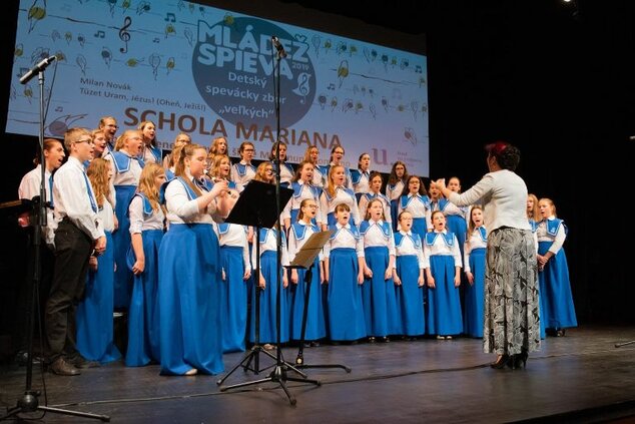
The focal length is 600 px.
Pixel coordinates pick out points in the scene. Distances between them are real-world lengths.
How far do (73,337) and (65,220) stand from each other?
93 centimetres

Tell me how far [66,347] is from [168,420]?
2.13 m

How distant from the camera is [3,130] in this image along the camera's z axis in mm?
6348

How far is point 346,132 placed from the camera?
8078 millimetres

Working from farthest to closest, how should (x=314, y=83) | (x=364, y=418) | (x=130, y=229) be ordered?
(x=314, y=83), (x=130, y=229), (x=364, y=418)

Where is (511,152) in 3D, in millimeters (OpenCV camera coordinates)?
(1467, -447, 4508)

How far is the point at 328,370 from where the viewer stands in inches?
171

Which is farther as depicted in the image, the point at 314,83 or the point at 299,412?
the point at 314,83

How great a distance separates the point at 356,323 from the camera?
6449 mm

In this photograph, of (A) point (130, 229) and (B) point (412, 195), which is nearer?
(A) point (130, 229)

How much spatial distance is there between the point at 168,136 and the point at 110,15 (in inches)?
56.7

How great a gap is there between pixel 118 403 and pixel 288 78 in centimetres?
531

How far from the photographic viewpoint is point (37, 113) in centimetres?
604

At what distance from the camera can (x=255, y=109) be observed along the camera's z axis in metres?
7.36

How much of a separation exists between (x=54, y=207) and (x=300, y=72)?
4234 mm

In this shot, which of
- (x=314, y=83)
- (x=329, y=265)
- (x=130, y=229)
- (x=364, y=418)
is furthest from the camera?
(x=314, y=83)

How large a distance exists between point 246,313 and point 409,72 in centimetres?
463

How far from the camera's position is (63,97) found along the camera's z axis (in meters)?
6.15

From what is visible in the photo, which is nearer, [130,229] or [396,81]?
[130,229]

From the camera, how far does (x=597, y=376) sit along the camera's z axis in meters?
3.96

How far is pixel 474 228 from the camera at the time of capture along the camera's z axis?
728 centimetres

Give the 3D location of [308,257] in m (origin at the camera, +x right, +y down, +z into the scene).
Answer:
(-0.06, 0.30, 3.93)

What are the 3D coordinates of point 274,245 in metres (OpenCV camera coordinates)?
(-0.44, 0.34, 6.18)
